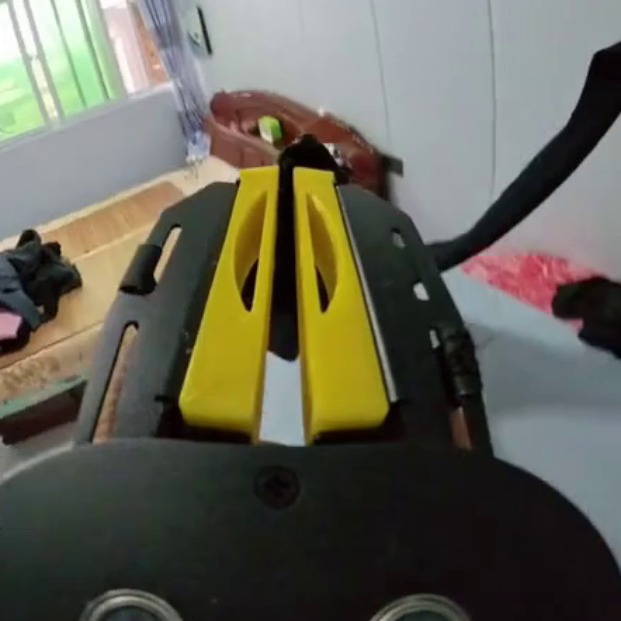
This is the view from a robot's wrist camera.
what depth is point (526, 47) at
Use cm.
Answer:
100.9 cm.
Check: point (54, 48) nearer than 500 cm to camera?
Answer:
Yes.
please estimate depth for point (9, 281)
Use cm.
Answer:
205.4 cm.
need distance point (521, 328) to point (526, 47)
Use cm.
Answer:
94.6 cm.
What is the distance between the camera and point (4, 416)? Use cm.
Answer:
199.8 cm.
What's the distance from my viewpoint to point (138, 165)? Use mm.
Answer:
3812 mm.
